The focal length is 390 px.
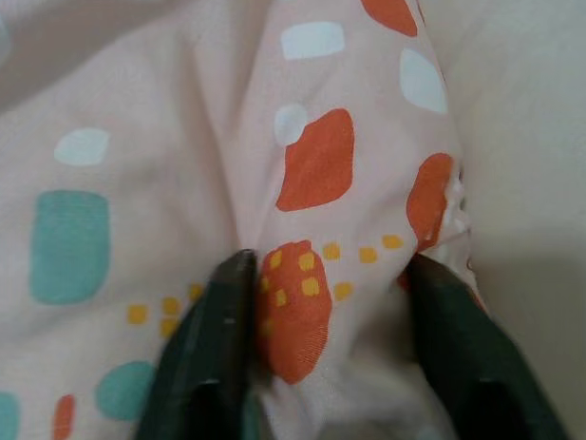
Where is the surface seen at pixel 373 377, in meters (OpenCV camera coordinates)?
(0.017, 0.033, 0.081)

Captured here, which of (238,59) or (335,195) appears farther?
(238,59)

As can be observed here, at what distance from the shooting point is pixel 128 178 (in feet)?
0.333

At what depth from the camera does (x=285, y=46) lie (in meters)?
0.115

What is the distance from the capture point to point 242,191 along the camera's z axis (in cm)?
11.1

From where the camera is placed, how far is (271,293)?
0.092m

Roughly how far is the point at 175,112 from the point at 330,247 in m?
0.060

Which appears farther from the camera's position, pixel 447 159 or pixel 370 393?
pixel 447 159

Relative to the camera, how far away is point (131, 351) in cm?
8.7

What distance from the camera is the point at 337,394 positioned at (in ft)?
0.258

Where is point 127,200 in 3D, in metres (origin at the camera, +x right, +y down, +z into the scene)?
(-0.043, -0.005, 0.099)

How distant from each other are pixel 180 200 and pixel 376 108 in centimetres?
5.9

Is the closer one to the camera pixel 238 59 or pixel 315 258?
pixel 315 258

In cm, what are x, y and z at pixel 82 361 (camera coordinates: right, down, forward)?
(-4.6, 3.1, 8.4)

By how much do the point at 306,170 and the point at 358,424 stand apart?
0.060 metres

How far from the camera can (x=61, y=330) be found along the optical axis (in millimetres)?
87

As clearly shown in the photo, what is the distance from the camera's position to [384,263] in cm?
8.9

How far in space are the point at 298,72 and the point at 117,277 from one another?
0.241 ft

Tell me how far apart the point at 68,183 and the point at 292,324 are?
66 millimetres

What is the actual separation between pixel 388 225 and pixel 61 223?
0.257 feet

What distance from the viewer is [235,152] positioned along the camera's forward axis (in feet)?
0.371
